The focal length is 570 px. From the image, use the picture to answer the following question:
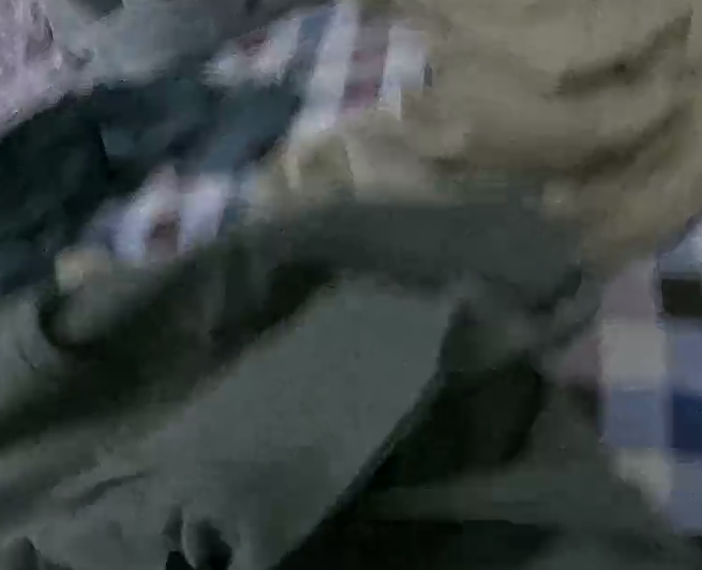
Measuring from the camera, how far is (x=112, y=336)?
198 mm

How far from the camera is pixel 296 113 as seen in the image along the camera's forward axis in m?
0.339

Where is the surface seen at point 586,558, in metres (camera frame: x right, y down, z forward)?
(0.071, 0.071, 0.139)

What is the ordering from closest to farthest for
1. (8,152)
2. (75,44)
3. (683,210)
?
1. (683,210)
2. (8,152)
3. (75,44)

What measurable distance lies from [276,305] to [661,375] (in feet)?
0.471

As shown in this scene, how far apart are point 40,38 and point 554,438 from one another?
0.680m

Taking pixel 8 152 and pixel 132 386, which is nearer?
pixel 132 386

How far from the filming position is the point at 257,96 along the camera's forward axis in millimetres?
339

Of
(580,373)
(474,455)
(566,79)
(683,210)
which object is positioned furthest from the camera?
(566,79)

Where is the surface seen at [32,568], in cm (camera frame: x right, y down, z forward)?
(-11.5, 10.1, 16.5)

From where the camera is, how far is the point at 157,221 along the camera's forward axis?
317 mm

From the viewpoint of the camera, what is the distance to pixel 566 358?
0.649 feet

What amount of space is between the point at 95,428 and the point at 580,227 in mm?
215

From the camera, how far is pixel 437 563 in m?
0.148

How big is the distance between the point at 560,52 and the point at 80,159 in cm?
29.8

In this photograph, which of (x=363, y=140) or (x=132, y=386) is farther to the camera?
(x=363, y=140)

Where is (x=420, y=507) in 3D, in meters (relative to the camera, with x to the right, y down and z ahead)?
(0.021, 0.061, 0.152)

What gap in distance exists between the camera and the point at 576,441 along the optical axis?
0.160m

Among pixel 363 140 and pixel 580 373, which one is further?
pixel 363 140

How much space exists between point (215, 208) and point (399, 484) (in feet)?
0.648

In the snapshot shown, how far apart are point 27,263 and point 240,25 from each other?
0.269 metres

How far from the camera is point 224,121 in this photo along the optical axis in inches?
13.20

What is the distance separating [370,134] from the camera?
0.840 ft
